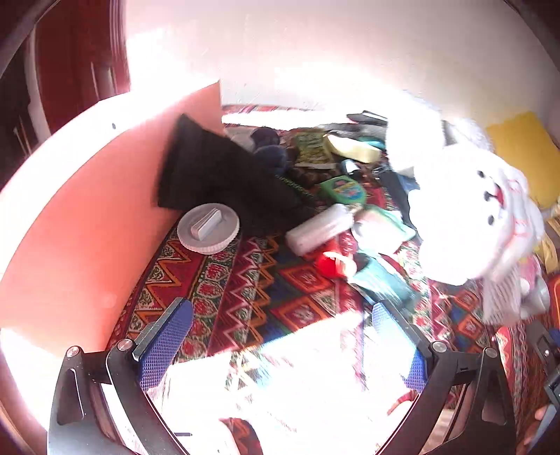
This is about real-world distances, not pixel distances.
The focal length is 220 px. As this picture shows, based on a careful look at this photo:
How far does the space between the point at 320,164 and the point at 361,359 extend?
269mm

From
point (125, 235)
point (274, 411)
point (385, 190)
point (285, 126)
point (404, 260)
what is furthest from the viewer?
point (285, 126)

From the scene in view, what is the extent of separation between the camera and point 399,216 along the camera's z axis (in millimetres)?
264

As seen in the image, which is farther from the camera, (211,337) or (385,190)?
(385,190)

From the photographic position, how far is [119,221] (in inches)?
5.85

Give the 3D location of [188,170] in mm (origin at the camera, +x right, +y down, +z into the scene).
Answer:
(-100, -73, 218)

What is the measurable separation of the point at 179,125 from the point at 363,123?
36.1cm

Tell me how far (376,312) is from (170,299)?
0.176 metres

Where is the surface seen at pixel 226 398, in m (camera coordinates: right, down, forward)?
(-0.040, 0.125, 0.128)

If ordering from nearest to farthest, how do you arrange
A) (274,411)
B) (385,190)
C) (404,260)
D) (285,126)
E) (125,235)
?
1. (274,411)
2. (125,235)
3. (404,260)
4. (385,190)
5. (285,126)

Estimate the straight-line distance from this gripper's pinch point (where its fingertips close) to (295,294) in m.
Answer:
0.069

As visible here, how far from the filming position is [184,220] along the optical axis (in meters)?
0.220

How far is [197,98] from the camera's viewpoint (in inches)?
7.90

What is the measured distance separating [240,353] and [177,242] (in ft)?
0.456

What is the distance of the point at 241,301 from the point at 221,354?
5.3 cm

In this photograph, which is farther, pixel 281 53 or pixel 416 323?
pixel 281 53

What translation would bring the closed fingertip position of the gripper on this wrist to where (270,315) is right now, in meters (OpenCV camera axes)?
(-0.007, 0.034, 0.051)

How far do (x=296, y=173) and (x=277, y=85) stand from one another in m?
0.471

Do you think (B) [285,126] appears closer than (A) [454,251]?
No

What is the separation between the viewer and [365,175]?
0.328m

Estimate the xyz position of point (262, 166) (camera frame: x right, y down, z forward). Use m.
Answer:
(-0.021, -0.087, 0.256)

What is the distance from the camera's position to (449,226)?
0.168 m

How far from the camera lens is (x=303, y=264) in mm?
217

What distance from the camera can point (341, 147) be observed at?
0.334m

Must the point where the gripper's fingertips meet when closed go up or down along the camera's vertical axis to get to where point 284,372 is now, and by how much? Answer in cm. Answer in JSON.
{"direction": "down", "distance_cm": 7.4}

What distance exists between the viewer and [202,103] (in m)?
0.214

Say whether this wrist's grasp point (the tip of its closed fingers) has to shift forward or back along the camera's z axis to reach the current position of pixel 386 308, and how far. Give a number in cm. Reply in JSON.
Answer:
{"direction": "back", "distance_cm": 3.8}
